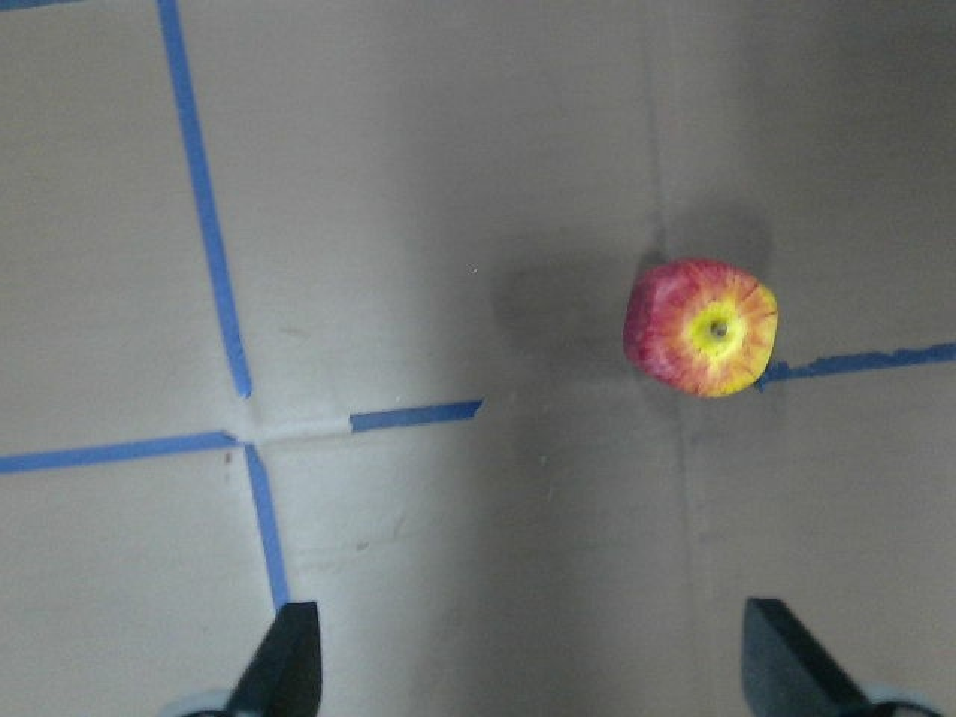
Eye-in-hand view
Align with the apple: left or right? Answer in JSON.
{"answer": "right"}
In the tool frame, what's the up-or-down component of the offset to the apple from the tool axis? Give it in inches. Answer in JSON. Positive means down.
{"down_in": -2}
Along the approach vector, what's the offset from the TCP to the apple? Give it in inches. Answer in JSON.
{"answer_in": 6}
